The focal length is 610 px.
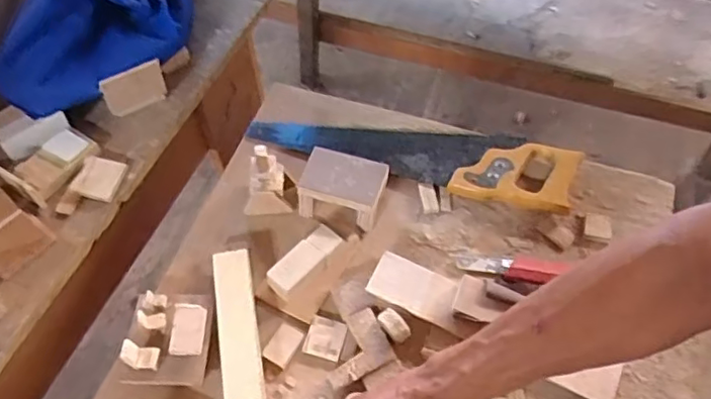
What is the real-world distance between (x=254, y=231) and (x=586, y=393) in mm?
390

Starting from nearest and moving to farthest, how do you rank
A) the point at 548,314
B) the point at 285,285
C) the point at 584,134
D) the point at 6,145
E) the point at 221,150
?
the point at 548,314 → the point at 285,285 → the point at 6,145 → the point at 221,150 → the point at 584,134

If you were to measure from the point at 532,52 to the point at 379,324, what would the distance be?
5.488ft

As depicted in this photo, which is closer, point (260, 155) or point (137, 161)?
point (260, 155)

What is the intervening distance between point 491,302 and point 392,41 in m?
1.202

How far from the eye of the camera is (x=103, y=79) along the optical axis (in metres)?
0.741

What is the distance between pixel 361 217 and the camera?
69.4 centimetres

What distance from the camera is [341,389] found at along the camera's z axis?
60.2cm

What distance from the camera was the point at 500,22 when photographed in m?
2.022

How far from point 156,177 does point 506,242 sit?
51.4 cm

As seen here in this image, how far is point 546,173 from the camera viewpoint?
0.755m

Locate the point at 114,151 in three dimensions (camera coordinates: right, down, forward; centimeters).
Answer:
(-29.9, -6.0, 75.5)

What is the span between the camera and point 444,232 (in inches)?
27.75

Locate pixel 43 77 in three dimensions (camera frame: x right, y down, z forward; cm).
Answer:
(-36.4, -14.3, 71.0)

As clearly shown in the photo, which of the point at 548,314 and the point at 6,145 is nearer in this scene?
the point at 548,314

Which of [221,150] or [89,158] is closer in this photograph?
[89,158]

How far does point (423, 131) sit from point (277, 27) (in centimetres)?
116.1

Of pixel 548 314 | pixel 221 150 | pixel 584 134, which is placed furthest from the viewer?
pixel 584 134

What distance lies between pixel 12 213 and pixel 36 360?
22.7 cm

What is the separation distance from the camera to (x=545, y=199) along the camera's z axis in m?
0.706

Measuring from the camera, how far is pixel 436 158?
750 mm

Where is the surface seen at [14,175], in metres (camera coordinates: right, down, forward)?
(-0.395, -0.028, 0.704)

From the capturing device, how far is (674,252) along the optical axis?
39.7 centimetres
